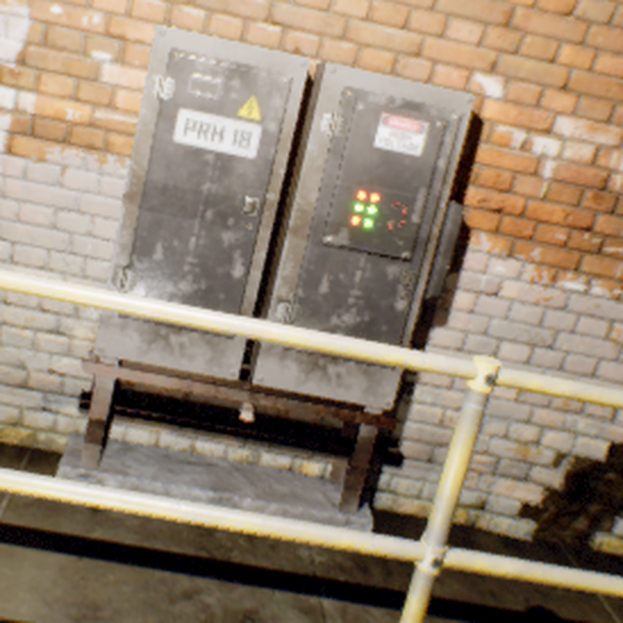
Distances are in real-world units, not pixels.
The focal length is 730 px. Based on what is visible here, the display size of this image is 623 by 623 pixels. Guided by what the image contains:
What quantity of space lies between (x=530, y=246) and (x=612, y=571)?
155 centimetres

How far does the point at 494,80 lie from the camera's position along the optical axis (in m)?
2.97

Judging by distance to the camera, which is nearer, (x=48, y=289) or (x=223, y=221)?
(x=48, y=289)

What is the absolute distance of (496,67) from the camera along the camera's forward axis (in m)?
2.94

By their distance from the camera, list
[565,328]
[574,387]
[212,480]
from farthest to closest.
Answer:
[565,328] → [212,480] → [574,387]

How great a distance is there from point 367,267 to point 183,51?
42.8 inches

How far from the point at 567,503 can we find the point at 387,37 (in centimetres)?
234

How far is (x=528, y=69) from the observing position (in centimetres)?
296

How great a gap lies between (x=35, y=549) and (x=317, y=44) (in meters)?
2.19

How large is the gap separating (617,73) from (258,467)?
2278mm

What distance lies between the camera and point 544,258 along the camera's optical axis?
3.31 m

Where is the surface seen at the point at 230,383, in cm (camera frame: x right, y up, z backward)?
(-37, -29, -321)

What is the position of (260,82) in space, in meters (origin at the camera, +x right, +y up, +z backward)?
(-0.20, 0.86, -2.60)

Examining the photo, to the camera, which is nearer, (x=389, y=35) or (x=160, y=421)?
(x=389, y=35)

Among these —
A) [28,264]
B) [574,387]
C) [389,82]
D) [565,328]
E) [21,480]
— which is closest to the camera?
[21,480]

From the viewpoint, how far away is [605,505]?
3.76 metres

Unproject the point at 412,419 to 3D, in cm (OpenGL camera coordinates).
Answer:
(44, -46, -349)

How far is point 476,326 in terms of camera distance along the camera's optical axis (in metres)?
3.38

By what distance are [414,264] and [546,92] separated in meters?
0.92

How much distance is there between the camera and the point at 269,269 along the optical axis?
312 cm

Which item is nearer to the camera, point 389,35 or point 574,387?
point 574,387

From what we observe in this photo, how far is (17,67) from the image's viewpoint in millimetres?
2718

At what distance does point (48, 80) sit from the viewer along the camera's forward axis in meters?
2.75
